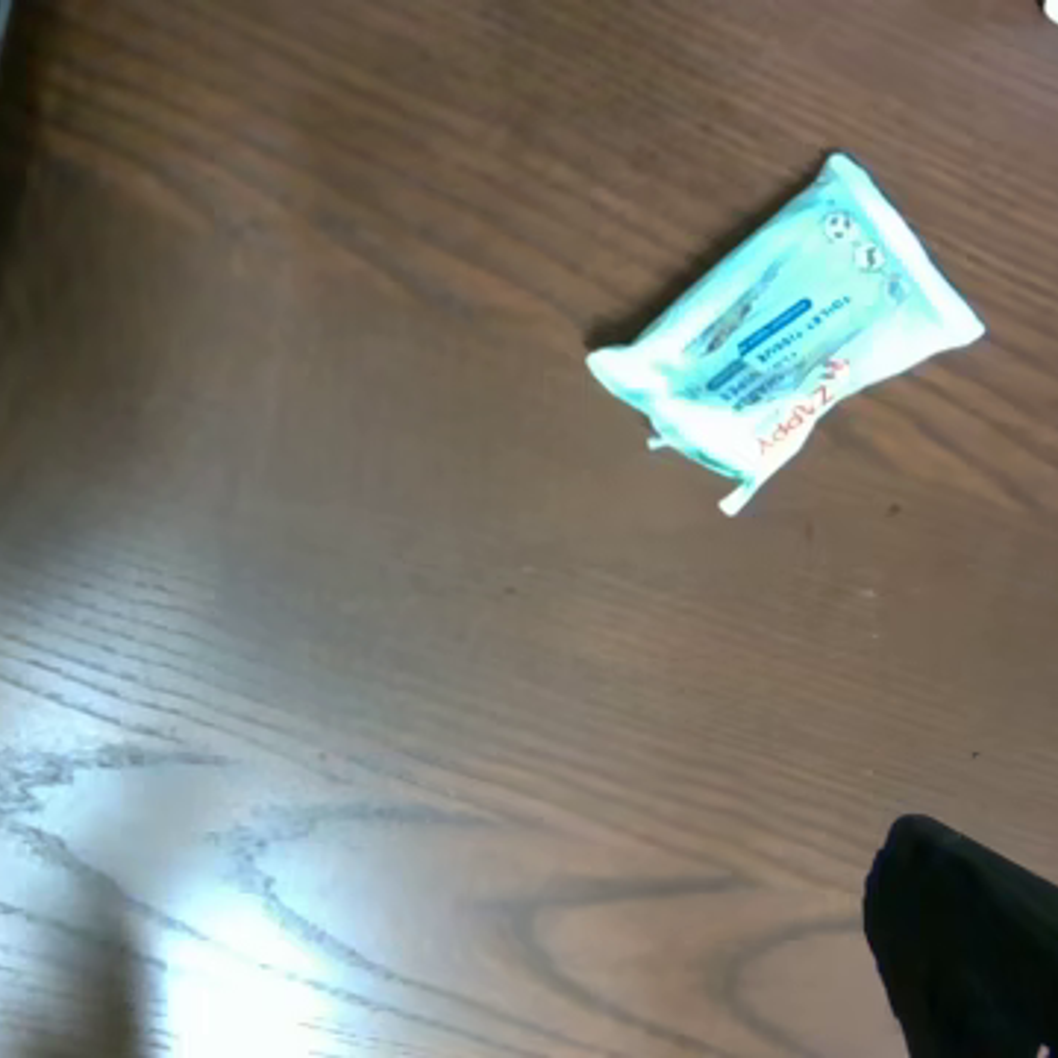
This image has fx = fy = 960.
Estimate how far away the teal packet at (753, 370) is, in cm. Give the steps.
Physical size ≈ 11.9 cm
Endpoints: (664, 445), (916, 237)
Apparent size = √((916 − 664)² + (445 − 237)²) = 327 px
Distance = focal length × physical size ÷ apparent size = 960 × 11.9 ÷ 327 = 34.9 cm
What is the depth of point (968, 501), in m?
0.397
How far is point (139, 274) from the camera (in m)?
0.329
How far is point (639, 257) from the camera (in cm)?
36.0
